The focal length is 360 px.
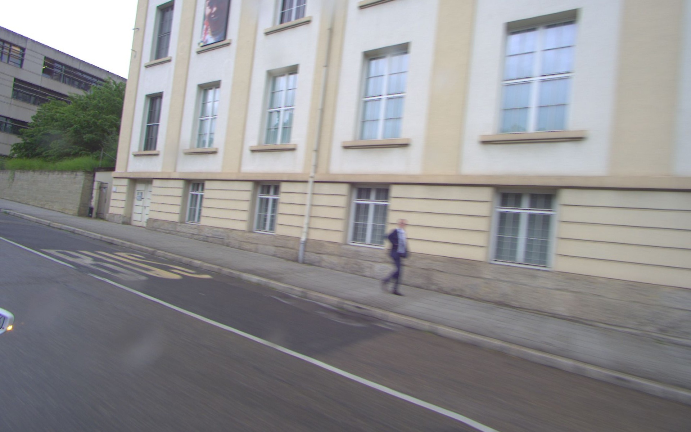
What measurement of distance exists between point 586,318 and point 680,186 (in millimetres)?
3260

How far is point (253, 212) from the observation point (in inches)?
563

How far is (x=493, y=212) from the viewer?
31.4ft

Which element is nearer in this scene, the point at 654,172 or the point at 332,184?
the point at 654,172

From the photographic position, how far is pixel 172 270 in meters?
8.82

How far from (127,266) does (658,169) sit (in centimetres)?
1221

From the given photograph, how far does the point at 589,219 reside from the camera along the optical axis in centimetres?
825

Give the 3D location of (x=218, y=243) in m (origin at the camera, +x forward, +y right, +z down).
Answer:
(14.82, -5.36, 0.72)

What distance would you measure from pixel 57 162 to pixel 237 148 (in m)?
22.8

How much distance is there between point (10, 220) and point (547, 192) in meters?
21.0

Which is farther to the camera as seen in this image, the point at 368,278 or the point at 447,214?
the point at 368,278

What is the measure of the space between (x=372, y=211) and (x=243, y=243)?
5630 millimetres

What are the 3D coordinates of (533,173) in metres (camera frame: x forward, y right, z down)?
(9.06, 4.76, -1.27)

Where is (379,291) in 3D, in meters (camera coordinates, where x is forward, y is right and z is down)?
(8.90, 0.82, 1.59)

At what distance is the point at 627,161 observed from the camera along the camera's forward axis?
8.01 m

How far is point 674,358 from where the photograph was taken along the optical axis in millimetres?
6200

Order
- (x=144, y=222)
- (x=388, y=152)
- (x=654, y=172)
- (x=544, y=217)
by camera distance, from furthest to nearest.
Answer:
(x=144, y=222), (x=388, y=152), (x=544, y=217), (x=654, y=172)

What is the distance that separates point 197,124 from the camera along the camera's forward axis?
16968 mm

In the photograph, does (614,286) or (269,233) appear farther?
(269,233)

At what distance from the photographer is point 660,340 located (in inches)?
290

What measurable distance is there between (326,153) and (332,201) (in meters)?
1.67

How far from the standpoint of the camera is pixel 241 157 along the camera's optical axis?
580 inches

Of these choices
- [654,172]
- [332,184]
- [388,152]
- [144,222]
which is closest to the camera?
[654,172]
